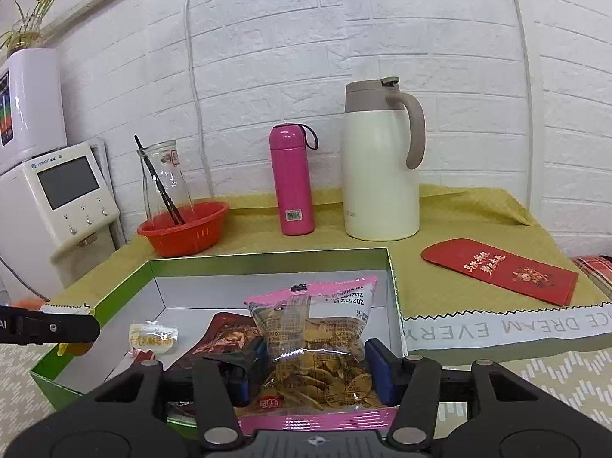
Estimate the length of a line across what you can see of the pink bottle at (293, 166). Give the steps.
True size ≈ 19.8 cm
Endpoints: (293, 123), (293, 235)
Size in the image = 235 - 123 = 112 px
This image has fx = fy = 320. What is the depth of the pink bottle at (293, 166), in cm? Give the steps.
Depth = focal length * true size / size in the image = 320 * 19.8 / 112 = 56.6 cm
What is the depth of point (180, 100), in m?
0.572
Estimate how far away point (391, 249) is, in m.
0.477
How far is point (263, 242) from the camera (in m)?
0.565
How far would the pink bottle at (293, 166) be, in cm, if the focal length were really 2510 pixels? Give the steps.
Depth = focal length * true size / size in the image = 2510 * 19.8 / 112 = 443.7 cm
